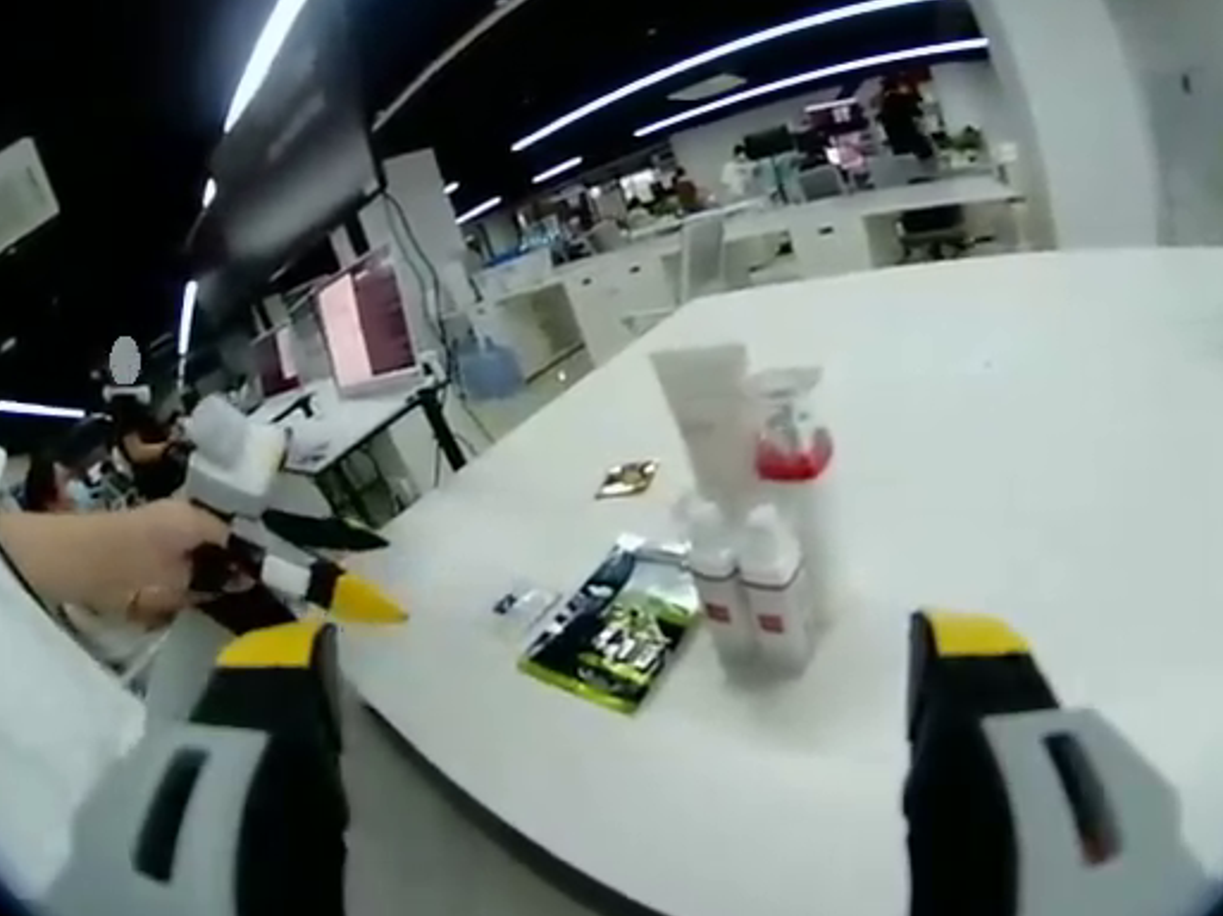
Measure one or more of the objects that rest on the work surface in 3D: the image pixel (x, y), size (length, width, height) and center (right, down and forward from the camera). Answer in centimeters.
- small white bottle: [768, 552], [3.4, 1.9, 11.5], [9.0, 8.3, 25.3] cm
- small white bottle: [711, 559], [2.8, 2.0, 11.9], [6.5, 8.1, 27.2] cm

